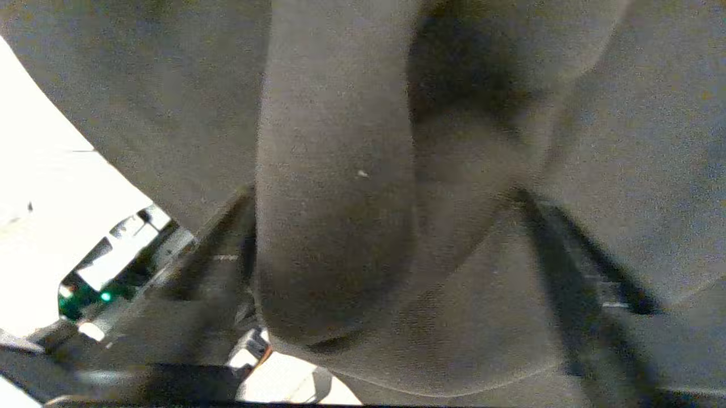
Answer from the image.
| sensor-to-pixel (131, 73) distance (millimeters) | 146 |
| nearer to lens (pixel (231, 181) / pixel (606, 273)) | pixel (606, 273) |
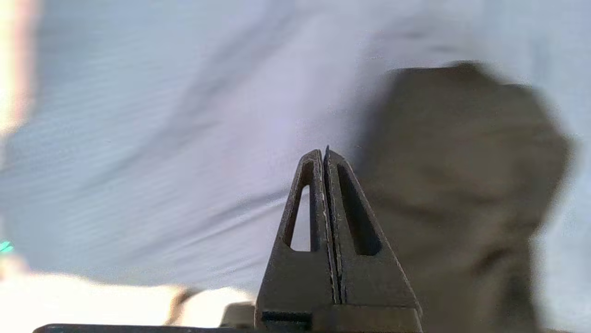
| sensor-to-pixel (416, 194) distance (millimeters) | 358 |
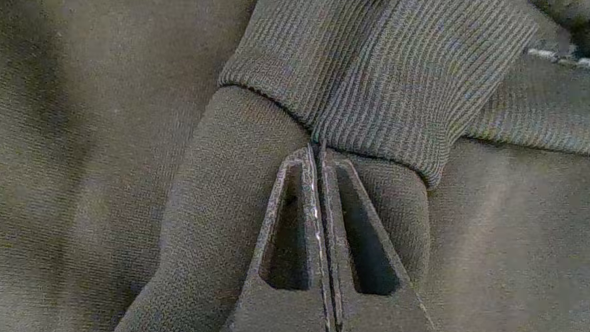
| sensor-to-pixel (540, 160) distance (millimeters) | 173 |
